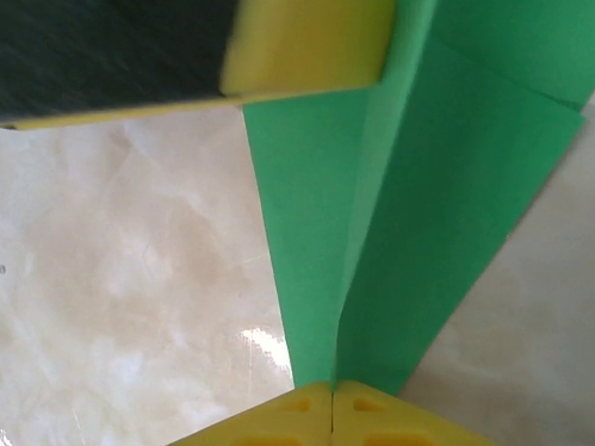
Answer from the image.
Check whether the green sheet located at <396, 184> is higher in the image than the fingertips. yes
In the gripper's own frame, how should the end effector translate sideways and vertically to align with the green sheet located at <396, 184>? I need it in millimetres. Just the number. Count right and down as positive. (12, -39)
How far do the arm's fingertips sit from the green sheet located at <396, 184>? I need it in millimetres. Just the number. 46
